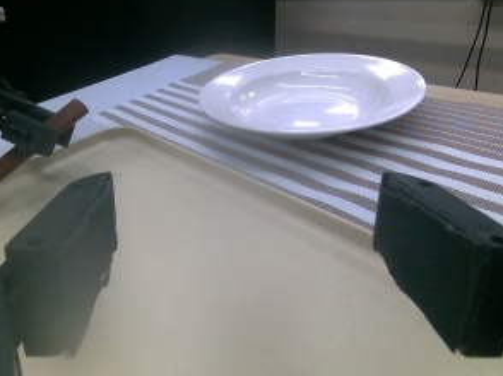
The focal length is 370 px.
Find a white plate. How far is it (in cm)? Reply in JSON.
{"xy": [313, 96], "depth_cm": 40.6}
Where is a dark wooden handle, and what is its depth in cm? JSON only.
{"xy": [74, 110], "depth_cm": 30.9}
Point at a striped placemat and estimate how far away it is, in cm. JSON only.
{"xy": [493, 151], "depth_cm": 28.8}
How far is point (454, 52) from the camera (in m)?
1.29
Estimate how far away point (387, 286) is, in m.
0.19
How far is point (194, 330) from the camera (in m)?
0.18
